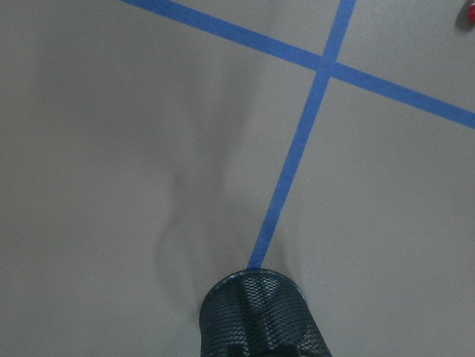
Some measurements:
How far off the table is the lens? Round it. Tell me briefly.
The camera is 0.23 m above the table.
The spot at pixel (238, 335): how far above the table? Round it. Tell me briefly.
The spot at pixel (238, 335) is 0.06 m above the table.
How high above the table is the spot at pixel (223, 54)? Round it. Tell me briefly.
Measured up from the table, the spot at pixel (223, 54) is at 0.00 m.
